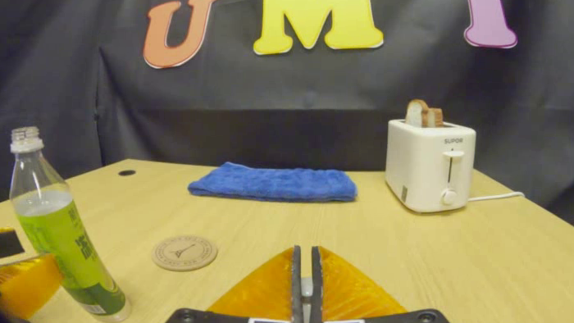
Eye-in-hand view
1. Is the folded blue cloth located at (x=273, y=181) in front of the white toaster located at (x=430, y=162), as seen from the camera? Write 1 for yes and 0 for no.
0
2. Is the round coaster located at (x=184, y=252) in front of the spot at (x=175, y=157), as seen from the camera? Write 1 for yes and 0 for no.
1
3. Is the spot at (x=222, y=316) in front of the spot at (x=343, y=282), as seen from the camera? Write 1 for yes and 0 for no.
1
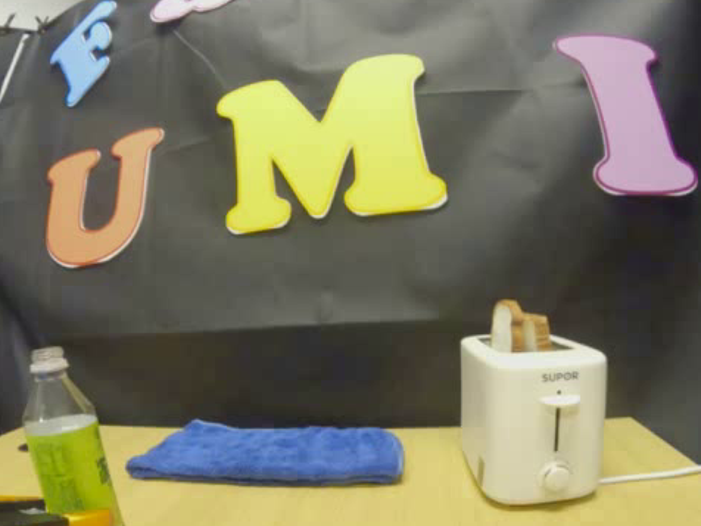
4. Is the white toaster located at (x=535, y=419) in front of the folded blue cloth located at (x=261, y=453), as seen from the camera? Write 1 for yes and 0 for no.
1
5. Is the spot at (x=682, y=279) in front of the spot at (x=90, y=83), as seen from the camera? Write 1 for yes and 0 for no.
1
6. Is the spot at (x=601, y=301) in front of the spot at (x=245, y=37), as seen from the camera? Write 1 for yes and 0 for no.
1
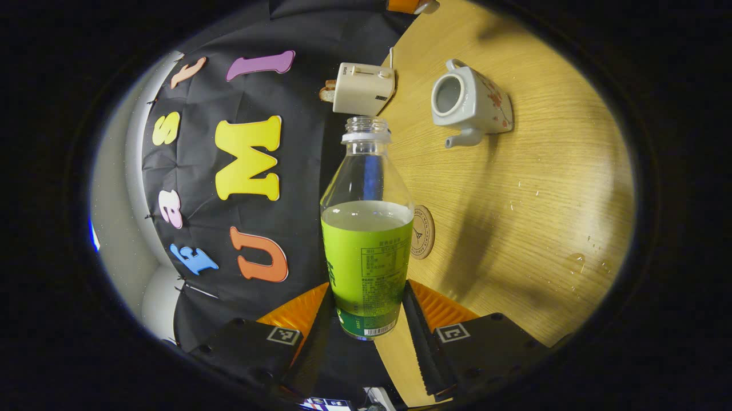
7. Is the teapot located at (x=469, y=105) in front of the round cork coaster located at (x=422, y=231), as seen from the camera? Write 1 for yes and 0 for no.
1
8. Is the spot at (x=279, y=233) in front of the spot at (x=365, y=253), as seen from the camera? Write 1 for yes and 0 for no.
0
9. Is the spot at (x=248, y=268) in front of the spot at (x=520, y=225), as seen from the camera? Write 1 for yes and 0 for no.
0
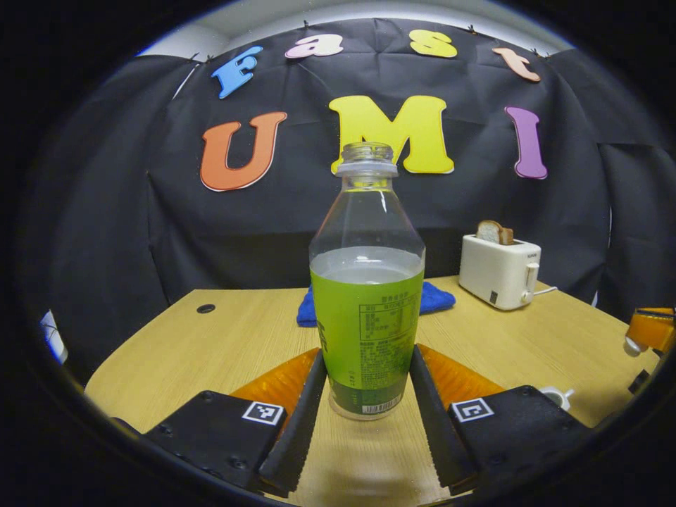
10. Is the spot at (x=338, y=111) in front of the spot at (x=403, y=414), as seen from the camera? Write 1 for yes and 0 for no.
0
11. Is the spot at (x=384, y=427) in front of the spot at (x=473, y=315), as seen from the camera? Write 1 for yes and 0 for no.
1
